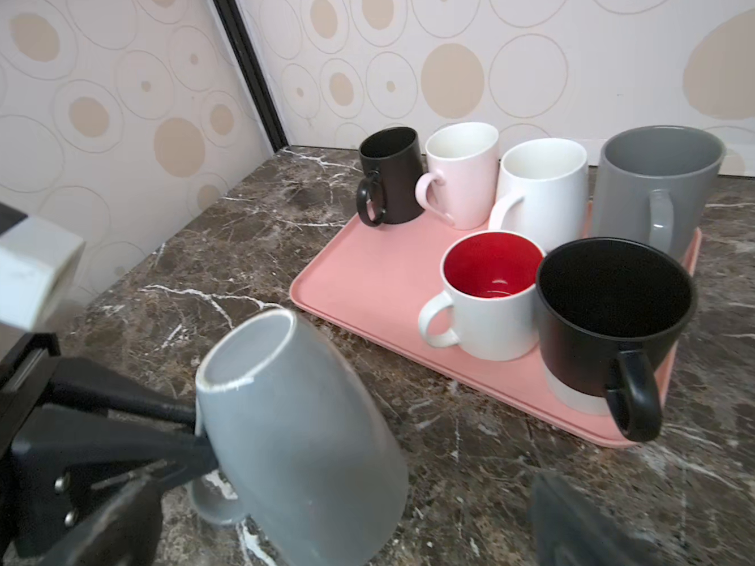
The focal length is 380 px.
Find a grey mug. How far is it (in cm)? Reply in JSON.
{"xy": [290, 419], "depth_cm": 15.5}
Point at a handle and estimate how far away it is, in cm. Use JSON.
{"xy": [634, 403], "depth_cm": 21.6}
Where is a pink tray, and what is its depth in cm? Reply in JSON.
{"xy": [369, 280], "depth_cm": 47.0}
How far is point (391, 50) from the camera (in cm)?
62.3
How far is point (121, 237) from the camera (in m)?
0.703
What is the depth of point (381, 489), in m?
0.180
